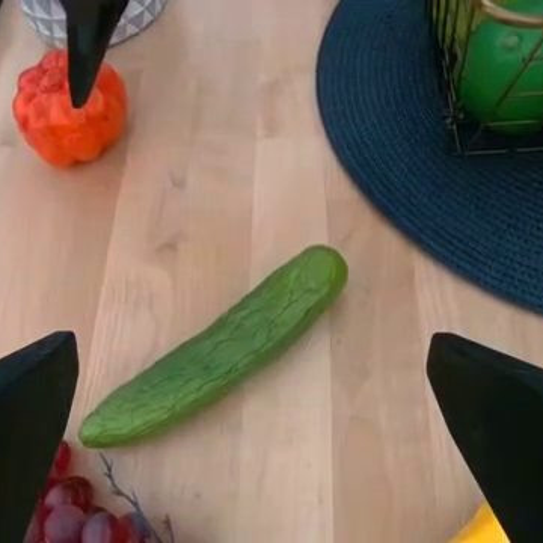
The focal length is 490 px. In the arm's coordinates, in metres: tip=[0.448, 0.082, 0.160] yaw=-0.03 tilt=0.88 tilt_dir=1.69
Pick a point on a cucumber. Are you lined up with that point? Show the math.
Cucumber: at (219, 347)
Spot straight below the gripper: (287, 466)
Error right in the picture ~ -0.028 m
Error up in the picture ~ 0.052 m
Picture right, in the arm's axes = (cos(yaw), sin(yaw)) = (cos(-0.03), sin(-0.03)) = (1.000, -0.030)
Picture up, in the arm's axes = (-sin(yaw), cos(yaw)) = (0.030, 1.000)
Move = error right * picture right + error up * picture up = -0.028 * (1.000, -0.030) + 0.052 * (0.030, 1.000) = (-0.026, 0.053) m
Goal = tip + move = (0.448, 0.082) + (-0.026, 0.053) = (0.422, 0.135) m
Length of the move = sqrt((-0.026)**2 + 0.053**2) = 0.059 m
Lined up (within 0.02 m)? 0.059 >= 0.02, so no
